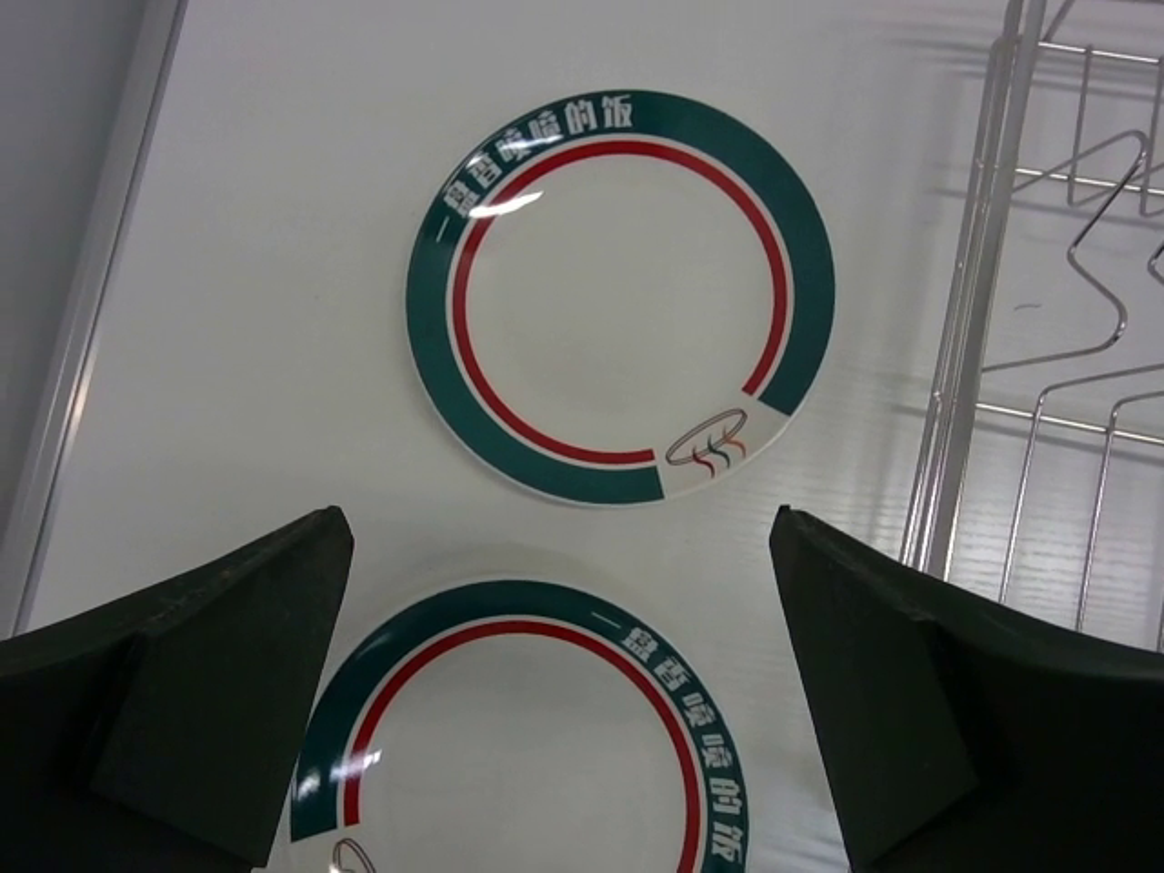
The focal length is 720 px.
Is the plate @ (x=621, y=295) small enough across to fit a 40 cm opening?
Yes.

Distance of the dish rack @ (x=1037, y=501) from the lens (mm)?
311 mm.

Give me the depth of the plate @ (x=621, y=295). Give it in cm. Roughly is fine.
34 cm.

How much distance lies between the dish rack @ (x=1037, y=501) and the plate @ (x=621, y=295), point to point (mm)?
209 mm.

